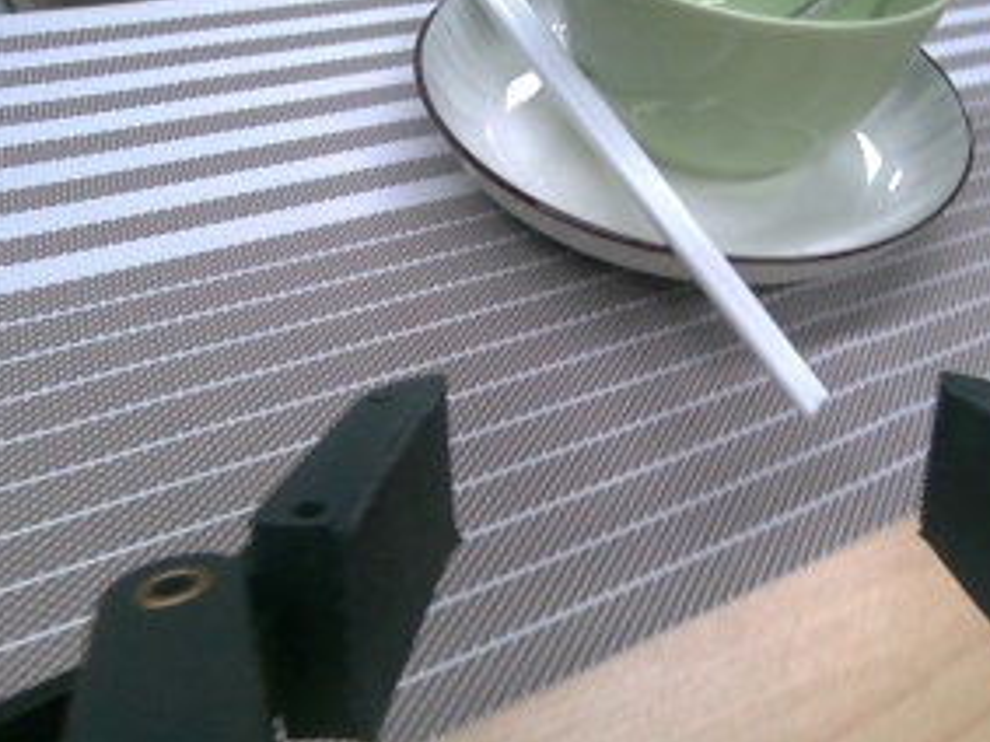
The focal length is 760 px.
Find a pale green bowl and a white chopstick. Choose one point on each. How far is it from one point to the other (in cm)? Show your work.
Pale green bowl: pixel (736, 85), depth ≈ 20.3 cm
White chopstick: pixel (585, 110), depth ≈ 21.6 cm
Offset in the image plane ≈ 4.1 cm
Depth offset = 21.6 - 20.3 = 1.3 cm
Distance = √(offset in the image plane² + depth offset²) = √(4.1² + 1.3²) = 4.3 cm
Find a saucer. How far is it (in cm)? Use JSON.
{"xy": [795, 222], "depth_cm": 24.3}
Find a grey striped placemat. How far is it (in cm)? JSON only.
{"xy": [225, 253], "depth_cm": 21.9}
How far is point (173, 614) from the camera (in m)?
0.062
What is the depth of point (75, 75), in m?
0.263
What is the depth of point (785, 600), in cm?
17.3
